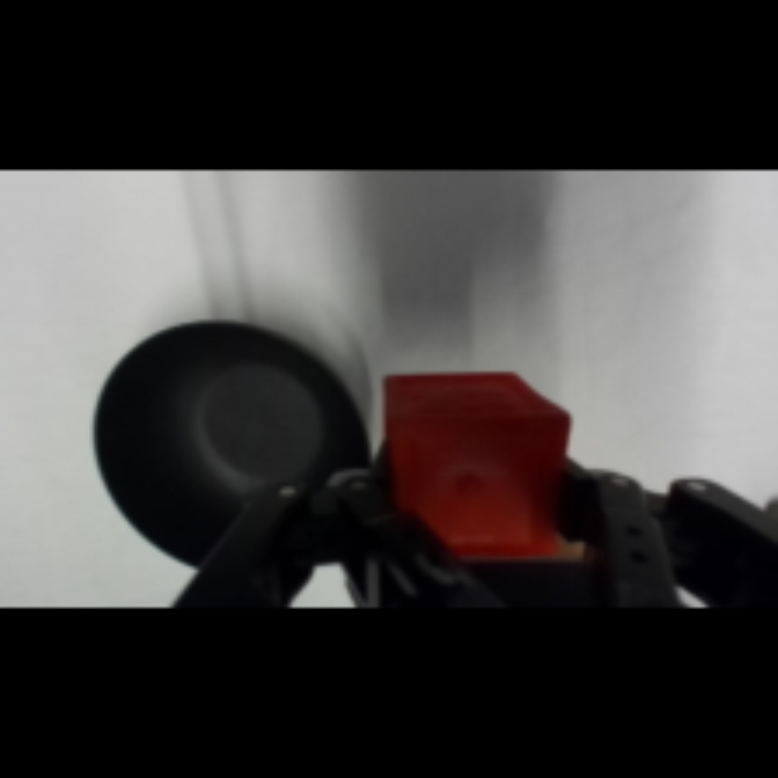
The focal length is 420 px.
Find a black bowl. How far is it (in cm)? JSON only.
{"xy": [227, 435], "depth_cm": 32.1}
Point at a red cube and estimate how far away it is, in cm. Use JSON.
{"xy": [474, 463], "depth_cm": 12.7}
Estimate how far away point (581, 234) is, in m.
0.27
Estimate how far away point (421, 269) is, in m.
0.28
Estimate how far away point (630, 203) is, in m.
0.27
